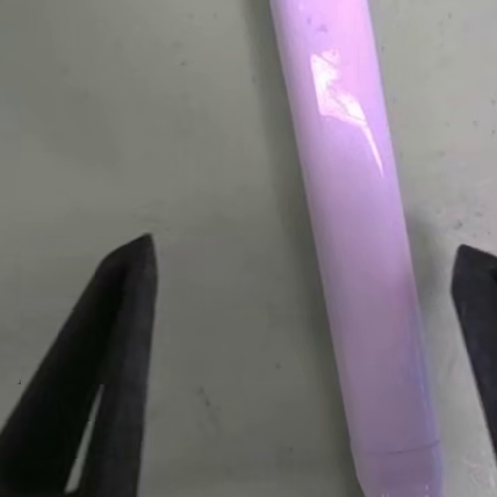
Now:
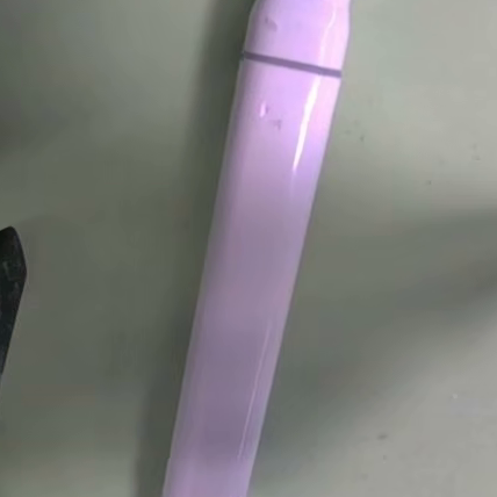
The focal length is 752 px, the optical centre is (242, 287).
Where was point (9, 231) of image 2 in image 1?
on the gripper
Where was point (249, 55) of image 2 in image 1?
moved
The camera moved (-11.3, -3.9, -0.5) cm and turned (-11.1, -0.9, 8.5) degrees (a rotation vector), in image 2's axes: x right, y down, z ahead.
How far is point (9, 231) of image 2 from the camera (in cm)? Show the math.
Same point in image 1: it moves with the camera, so can't triangulate
Depth by eye ≈ 11.9 cm
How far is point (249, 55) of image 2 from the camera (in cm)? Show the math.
Same point in image 1: it moved, so can't triangulate
Depth by eye ≈ 11.6 cm
